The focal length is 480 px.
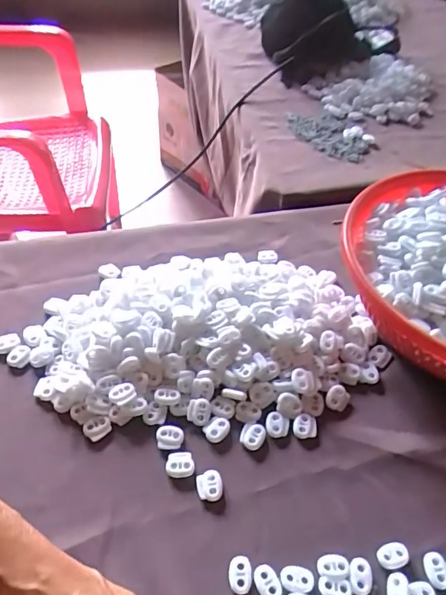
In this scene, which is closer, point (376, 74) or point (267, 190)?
point (267, 190)

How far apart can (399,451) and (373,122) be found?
0.493 m

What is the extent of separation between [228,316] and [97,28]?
1462mm

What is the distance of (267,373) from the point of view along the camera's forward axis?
431 mm

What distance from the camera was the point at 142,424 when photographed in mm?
408

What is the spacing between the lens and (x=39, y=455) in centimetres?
38.9

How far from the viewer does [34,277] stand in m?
0.511

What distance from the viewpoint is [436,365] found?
1.306 ft

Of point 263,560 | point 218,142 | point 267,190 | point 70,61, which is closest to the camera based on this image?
point 263,560

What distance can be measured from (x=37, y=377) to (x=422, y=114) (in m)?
0.642

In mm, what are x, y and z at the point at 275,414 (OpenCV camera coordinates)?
(45, 99, 414)

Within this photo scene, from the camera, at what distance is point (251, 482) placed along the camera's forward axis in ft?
1.255

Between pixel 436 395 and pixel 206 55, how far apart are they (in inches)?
29.58

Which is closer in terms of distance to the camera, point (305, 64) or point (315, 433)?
point (315, 433)

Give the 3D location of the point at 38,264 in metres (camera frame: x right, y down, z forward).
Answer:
(-0.199, -0.036, 0.522)

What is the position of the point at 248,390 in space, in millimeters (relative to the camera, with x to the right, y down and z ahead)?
(22, 81, 423)

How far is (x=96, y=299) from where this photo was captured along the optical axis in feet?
1.556

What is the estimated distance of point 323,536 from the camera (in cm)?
35.7

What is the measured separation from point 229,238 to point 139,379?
0.701 ft

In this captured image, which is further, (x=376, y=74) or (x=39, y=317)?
(x=376, y=74)

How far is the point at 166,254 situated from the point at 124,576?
0.314m

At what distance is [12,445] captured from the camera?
0.392 meters

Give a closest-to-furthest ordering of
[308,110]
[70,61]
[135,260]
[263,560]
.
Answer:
[263,560]
[135,260]
[308,110]
[70,61]
